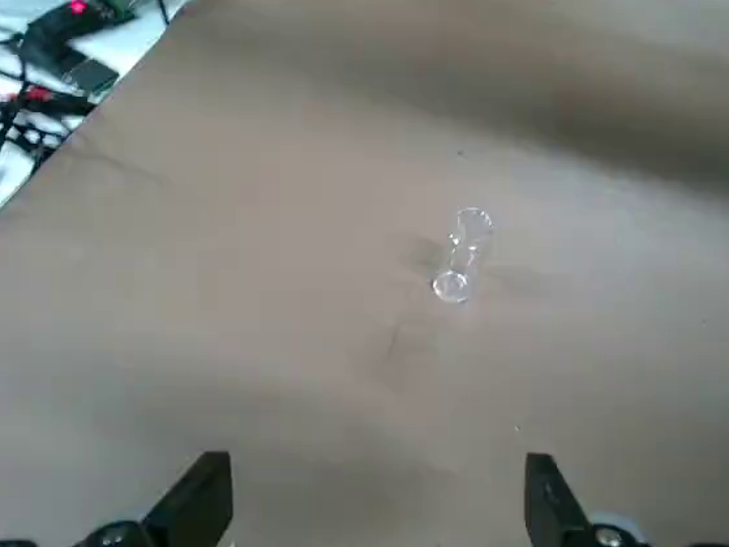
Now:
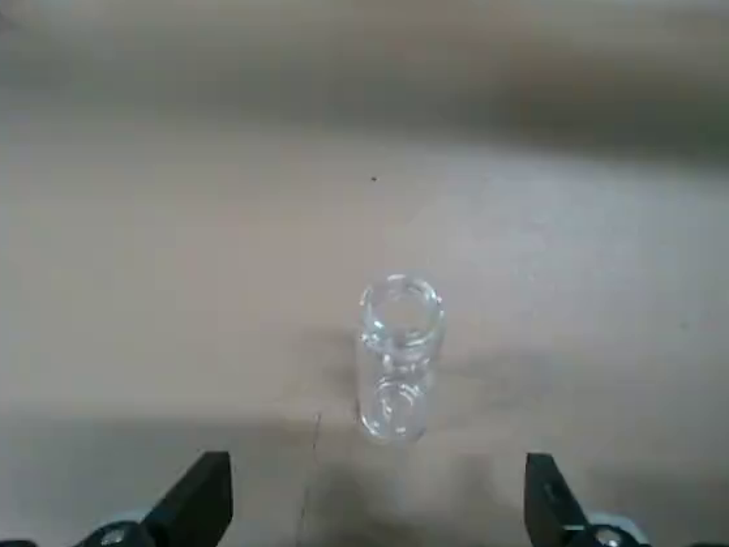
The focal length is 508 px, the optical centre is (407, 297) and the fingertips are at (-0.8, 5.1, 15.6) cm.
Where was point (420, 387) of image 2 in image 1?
[468, 275]
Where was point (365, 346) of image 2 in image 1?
[451, 241]
